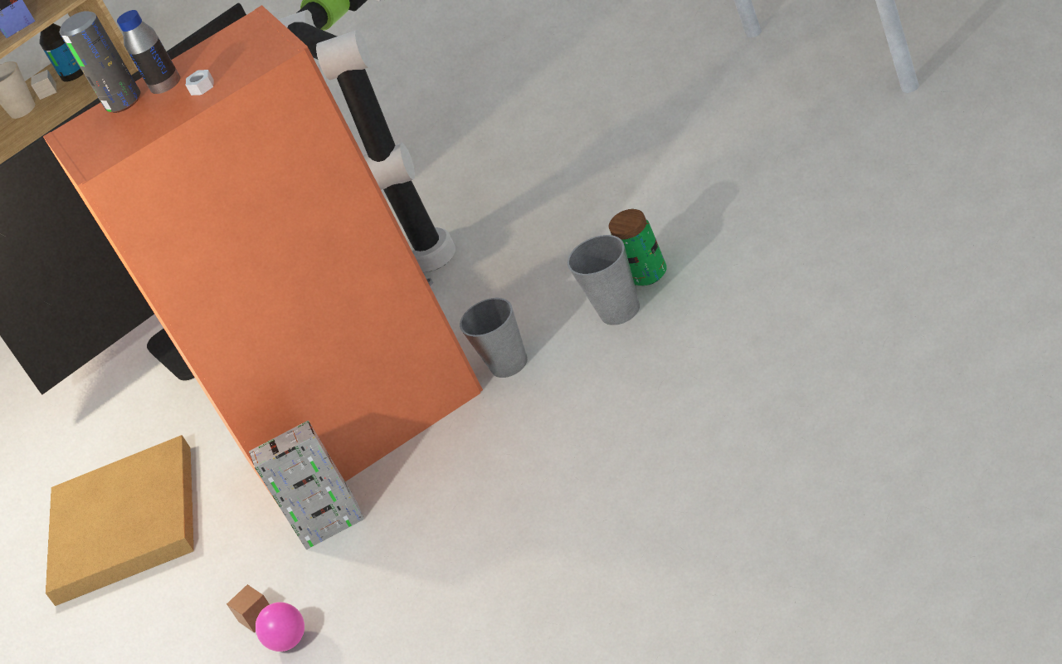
camera to the nut seen at <199, 82> distance pls
Report lengths in m. Answer: 2.61
How far does the camera sit from the jar seen at <639, 246>, in m? Answer: 2.99
Is distance camera to the cube seen at <247, 606> smaller than 1.3m? True or false? Answer: false
How far is point <999, 479> from me, looking through this camera, in m? Answer: 2.50
Which one is more in the foreground, point <438, 218> or the cup seen at <495, 336>? Answer: cup seen at <495, 336>
What's the camera's distance to point <444, 348>, in m? Answer: 2.92
